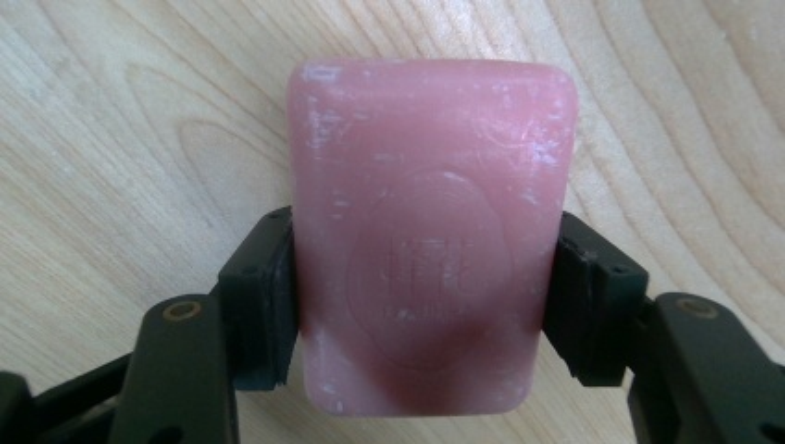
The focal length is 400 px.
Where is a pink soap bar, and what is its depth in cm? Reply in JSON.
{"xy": [432, 139], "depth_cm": 5.9}
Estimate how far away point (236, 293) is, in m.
0.06
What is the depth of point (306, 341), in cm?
7.5
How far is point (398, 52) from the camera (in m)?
0.09
